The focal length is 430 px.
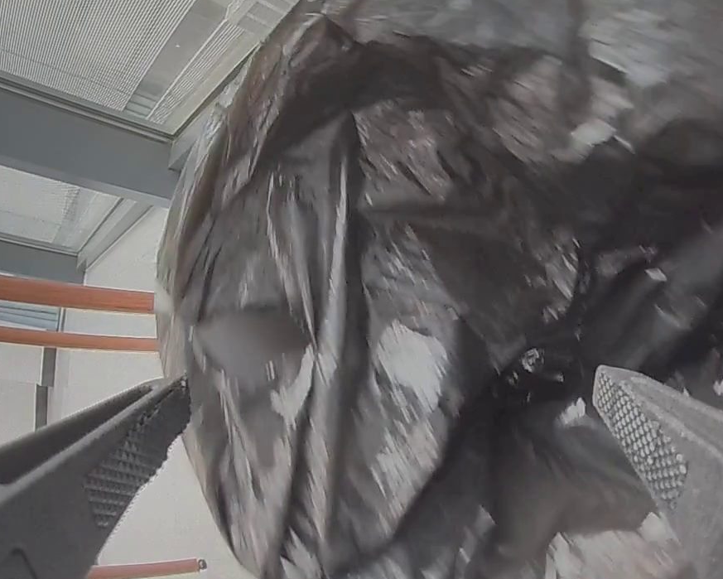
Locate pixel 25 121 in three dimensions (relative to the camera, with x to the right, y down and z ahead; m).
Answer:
(-0.714, -0.303, 0.723)

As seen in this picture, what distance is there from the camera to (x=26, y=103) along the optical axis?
0.72 metres

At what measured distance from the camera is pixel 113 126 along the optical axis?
2.783 ft

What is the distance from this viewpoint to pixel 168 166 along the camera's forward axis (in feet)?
3.08

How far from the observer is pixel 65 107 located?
2.532 feet

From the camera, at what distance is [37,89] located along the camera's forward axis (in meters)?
0.72

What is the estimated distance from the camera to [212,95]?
0.83 meters

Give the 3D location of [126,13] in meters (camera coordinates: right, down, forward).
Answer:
(-0.418, -0.443, 0.583)

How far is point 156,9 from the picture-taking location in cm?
58.7

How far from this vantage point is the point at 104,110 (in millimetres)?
827

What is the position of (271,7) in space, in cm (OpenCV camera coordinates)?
(-16.0, -45.8, 60.5)

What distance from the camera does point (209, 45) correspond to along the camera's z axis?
68.0 centimetres
